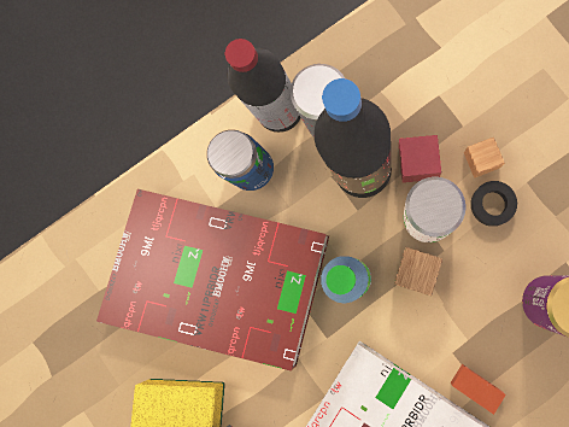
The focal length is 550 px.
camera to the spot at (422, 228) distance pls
57.5 cm
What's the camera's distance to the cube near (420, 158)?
65.7 cm
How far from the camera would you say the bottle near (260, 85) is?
59.5 cm
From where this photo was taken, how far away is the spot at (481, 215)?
66.2 cm
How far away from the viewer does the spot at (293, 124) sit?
73.4 cm
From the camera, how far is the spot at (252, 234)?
70.0 cm
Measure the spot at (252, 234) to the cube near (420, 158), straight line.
22.8 cm
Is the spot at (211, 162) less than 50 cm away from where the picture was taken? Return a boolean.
false
